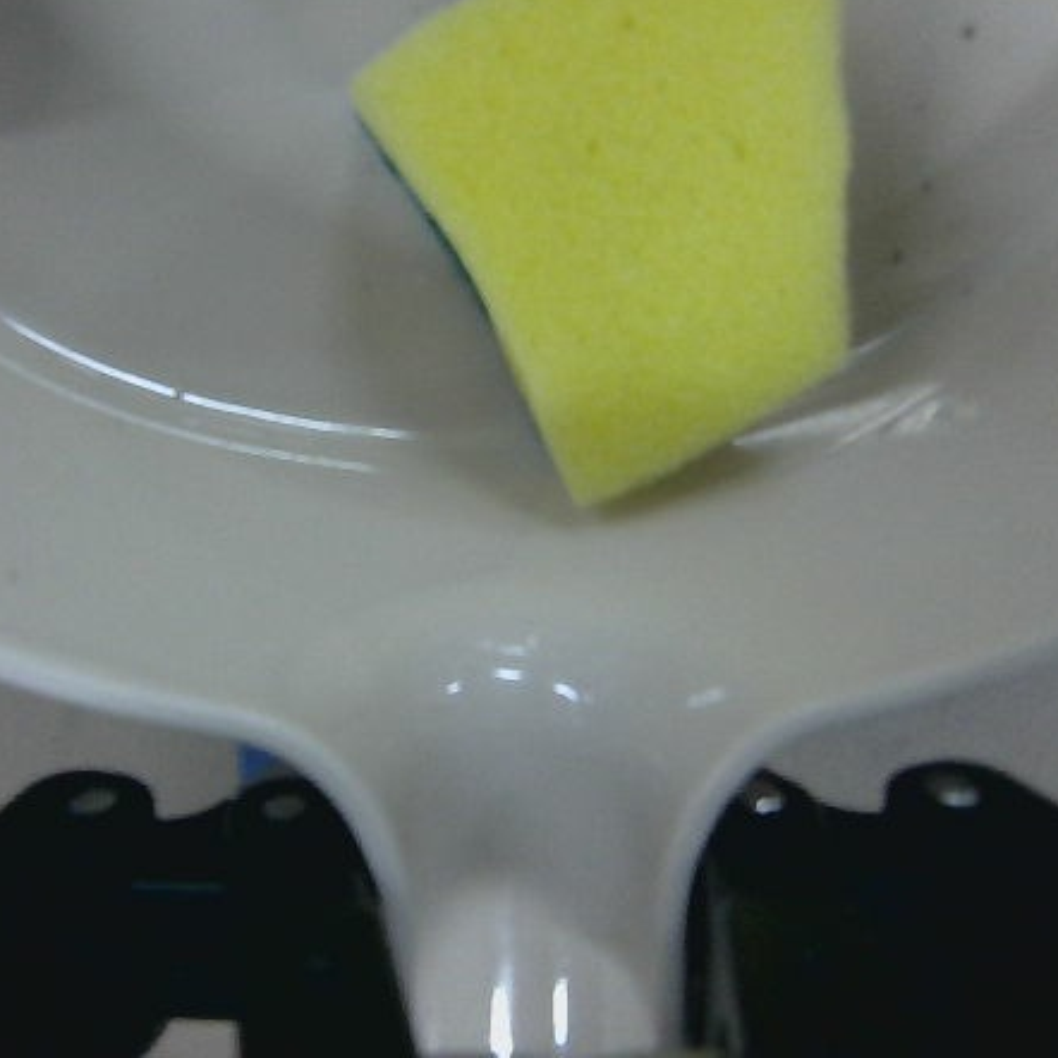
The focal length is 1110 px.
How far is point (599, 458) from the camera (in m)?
0.147
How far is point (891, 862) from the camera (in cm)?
9.9
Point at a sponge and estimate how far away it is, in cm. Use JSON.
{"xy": [652, 183], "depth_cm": 13.9}
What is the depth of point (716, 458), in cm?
16.2
